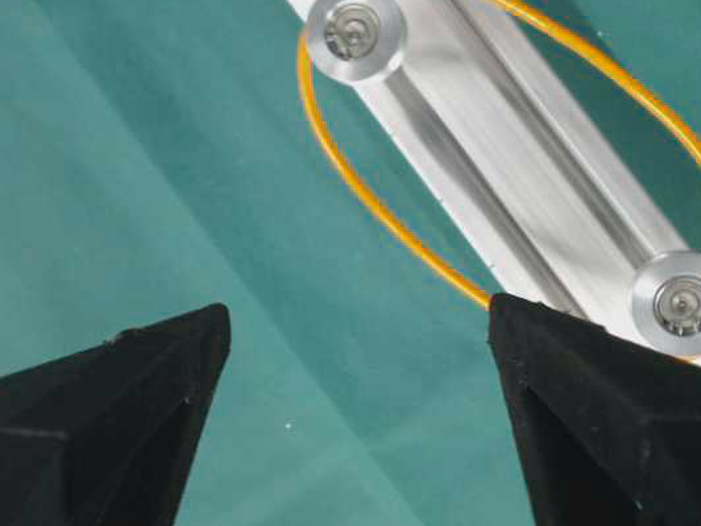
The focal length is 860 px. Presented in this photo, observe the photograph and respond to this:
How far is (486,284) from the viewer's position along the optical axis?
340 mm

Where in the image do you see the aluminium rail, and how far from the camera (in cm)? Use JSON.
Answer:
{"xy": [517, 149], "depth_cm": 30.8}

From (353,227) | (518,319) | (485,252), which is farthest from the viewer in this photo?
(353,227)

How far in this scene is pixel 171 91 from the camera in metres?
0.363

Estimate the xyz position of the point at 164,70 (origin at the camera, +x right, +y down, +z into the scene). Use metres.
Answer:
(-0.079, -0.081, 0.363)

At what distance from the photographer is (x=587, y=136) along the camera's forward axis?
0.302m

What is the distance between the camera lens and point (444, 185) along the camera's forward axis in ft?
1.031

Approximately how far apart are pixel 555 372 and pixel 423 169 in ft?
0.682

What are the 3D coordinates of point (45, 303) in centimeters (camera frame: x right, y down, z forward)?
(-13.8, 1.8, 38.6)

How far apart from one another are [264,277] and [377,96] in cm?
9.3

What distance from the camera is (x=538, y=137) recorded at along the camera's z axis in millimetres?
307

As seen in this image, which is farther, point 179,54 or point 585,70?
point 179,54

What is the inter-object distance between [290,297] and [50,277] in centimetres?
11.2

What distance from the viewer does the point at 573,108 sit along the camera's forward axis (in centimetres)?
30.2

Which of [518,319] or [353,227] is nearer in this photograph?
[518,319]

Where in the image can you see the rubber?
[449,278]

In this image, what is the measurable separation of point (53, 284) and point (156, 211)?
6.1 centimetres

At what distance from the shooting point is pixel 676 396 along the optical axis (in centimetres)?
8.9

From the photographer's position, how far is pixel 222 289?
36.6cm
